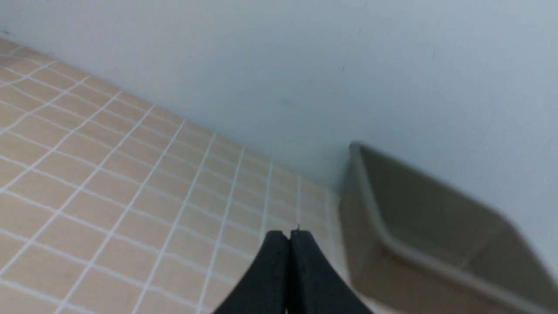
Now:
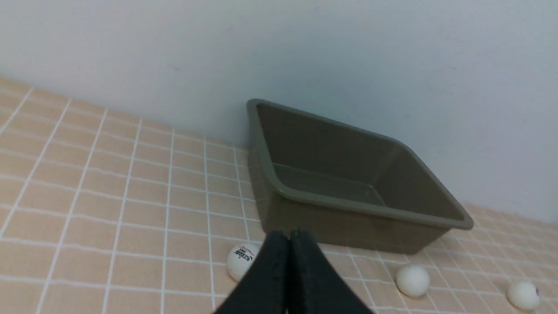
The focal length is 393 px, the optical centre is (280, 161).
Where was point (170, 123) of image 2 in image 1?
[268, 155]
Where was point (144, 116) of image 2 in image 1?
[245, 144]
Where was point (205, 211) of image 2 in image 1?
hidden
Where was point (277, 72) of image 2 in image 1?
[385, 121]
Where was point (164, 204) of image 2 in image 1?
[257, 232]
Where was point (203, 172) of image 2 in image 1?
[296, 209]
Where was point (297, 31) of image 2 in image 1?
[416, 83]
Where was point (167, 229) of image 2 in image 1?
hidden
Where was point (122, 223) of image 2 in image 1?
[218, 243]
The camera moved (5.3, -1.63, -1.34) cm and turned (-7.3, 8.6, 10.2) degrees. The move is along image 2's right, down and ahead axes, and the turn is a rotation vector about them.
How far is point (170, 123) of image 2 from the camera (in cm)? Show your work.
Match in image 1: (268, 155)
Lens distortion: small
Corrected for the turn = (268, 155) rotated by (7.3, -8.6, -10.2) degrees = (203, 112)
Shift in x = 203 - 170 = 33 px
Pixels from centre = 203 - 280 = -77 px
Depth = (focal length * move right - pixels from centre * move ahead) / shift = (393 * 5.3 - (-77) * (-1.34)) / 33 = (2082.9 - 103.18) / 33 = 1979.72 / 33 = 60.0 cm
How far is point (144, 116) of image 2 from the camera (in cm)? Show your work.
Match in image 1: (245, 144)
Lens distortion: small
Corrected for the turn = (245, 144) rotated by (7.3, -8.6, -10.2) degrees = (177, 105)
Shift in x = 177 - 144 = 33 px
Pixels from centre = 177 - 280 = -103 px
Depth = (focal length * move right - pixels from centre * move ahead) / shift = (393 * 5.3 - (-103) * (-1.34)) / 33 = (2082.9 - 138.02) / 33 = 1944.88 / 33 = 58.9 cm
